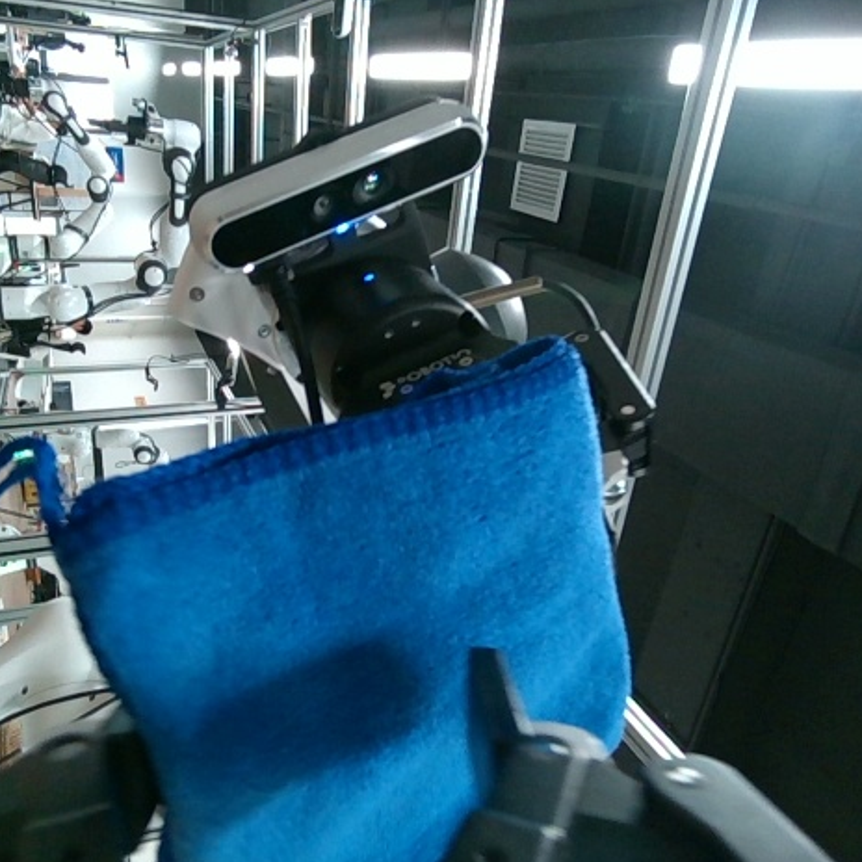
In this image, how far are the gripper's fingertips from the towel seen at (287, 593)?
[a] 16mm
[b] 100mm
[c] 54mm
[d] 30mm
c
